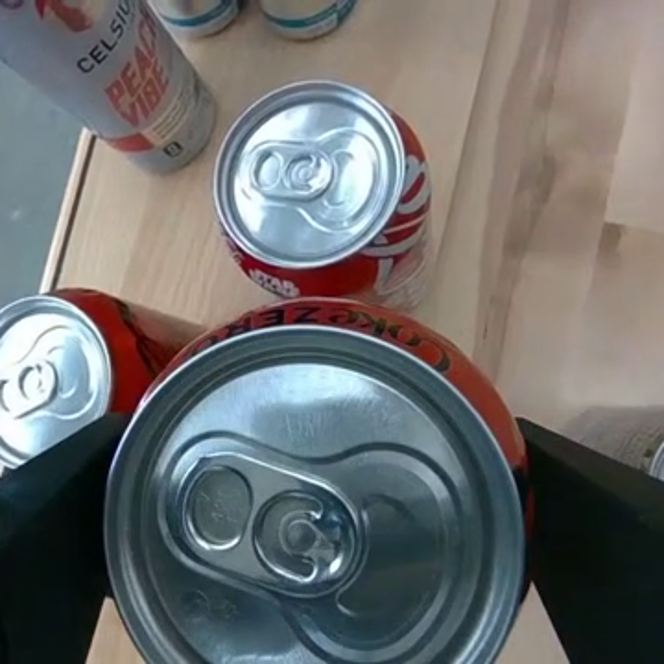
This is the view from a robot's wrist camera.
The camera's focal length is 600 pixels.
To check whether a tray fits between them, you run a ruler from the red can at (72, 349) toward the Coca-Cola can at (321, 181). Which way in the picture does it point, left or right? right
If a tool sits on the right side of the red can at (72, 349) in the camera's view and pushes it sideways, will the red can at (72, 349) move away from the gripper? yes
